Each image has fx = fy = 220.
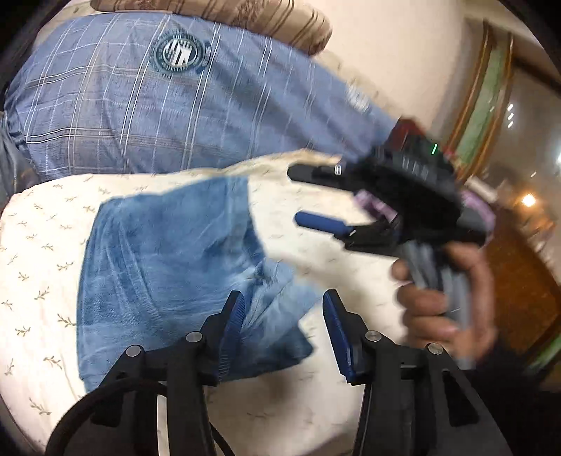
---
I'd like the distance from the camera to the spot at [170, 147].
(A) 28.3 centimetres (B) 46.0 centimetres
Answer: B
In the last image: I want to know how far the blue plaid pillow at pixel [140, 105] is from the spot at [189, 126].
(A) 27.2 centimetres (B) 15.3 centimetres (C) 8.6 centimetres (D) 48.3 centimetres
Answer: B
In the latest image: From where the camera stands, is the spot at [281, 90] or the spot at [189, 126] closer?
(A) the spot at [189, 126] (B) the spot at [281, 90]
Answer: A
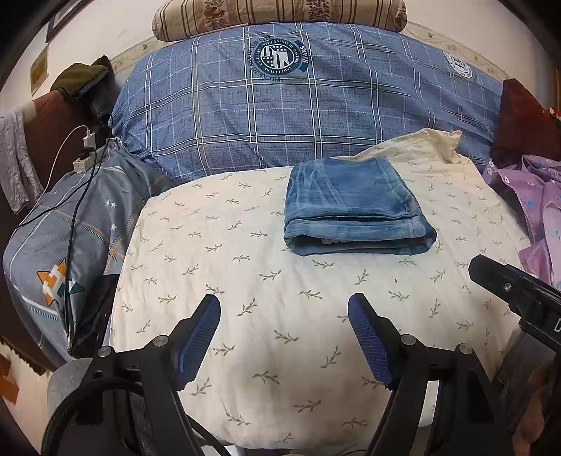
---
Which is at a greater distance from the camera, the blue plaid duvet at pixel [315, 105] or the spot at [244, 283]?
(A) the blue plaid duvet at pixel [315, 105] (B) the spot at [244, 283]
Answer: A
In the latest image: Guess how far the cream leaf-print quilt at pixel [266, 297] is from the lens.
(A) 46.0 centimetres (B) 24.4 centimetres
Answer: B
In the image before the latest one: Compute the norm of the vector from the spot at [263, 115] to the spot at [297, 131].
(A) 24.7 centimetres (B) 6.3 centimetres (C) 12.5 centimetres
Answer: C
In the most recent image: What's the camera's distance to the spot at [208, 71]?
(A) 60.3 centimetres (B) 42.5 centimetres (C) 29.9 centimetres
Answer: B
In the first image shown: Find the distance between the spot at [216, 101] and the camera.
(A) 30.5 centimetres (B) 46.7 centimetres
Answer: B
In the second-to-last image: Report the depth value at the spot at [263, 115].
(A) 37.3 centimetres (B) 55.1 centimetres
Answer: B
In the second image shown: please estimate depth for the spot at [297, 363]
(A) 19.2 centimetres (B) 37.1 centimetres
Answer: A
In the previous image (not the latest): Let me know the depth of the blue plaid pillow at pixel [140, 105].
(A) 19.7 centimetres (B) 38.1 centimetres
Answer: B
